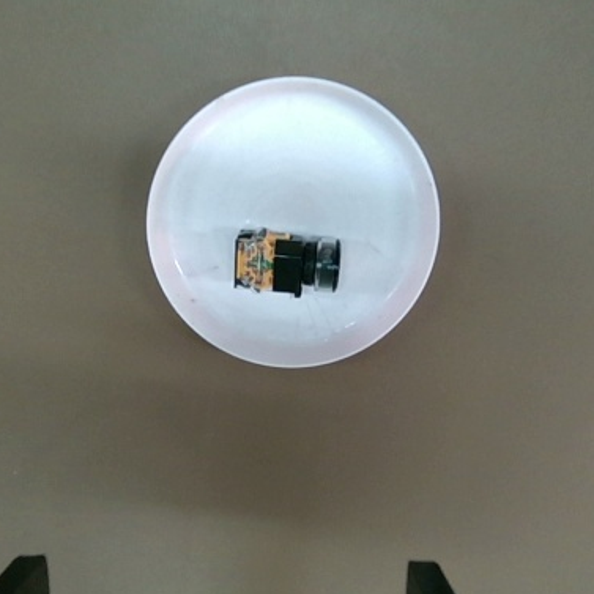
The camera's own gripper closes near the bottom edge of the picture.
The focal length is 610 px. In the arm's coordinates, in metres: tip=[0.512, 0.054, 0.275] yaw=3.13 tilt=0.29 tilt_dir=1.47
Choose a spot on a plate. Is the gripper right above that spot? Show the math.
Plate: pixel (221, 161)
Going straight down, the gripper lands at: (262, 296)
Offset right in the image ≈ -0.025 m
Offset up in the image ≈ 0.082 m
Image right, in the arm's axes = (cos(yaw), sin(yaw)) = (cos(3.13), sin(3.13)) = (-1.000, 0.012)
Image up, in the arm's axes = (-sin(yaw), cos(yaw)) = (-0.012, -1.000)
Move = offset right × image right + offset up × image up = -0.025 × (-1.000, 0.012) + 0.082 × (-0.012, -1.000) = (0.024, -0.082) m
Goal = tip + move = (0.512, 0.054) + (0.024, -0.082) = (0.536, -0.028) m
Length of the move = √(0.024² + (-0.082)²) = 0.085 m
Lined up (within 0.02 m)? 0.085 ≥ 0.02, so no
